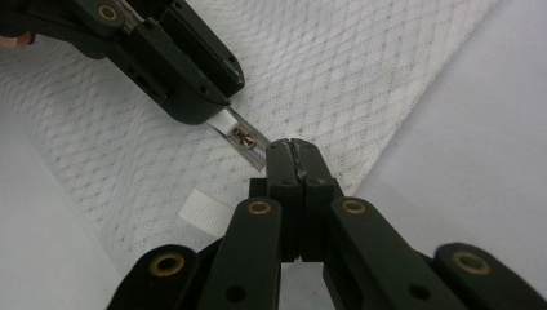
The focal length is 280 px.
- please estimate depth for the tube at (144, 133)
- I don't see any tube in this image.
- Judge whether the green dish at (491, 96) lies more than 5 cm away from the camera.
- There isn't a green dish in this view.
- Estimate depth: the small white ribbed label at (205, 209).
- about 11.2 cm
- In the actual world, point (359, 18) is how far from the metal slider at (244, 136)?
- about 8.1 cm
